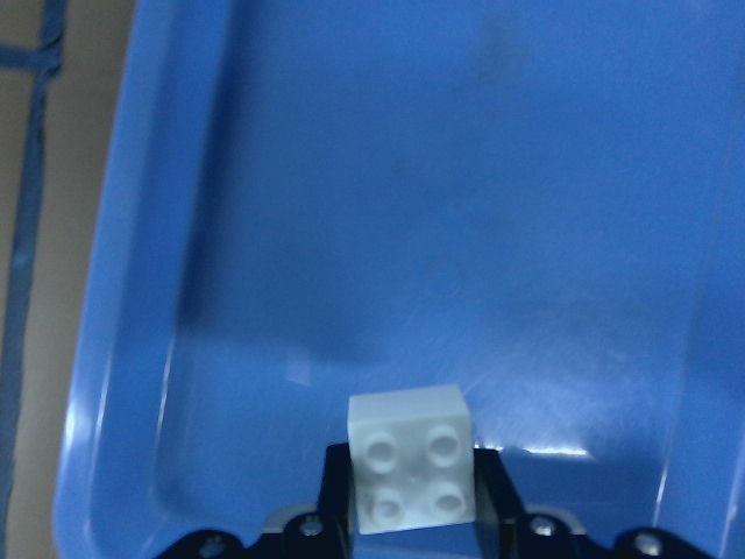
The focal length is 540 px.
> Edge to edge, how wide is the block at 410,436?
For the block at 410,436, the width is 0.032 metres.
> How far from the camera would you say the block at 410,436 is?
The block at 410,436 is at a depth of 0.143 metres.
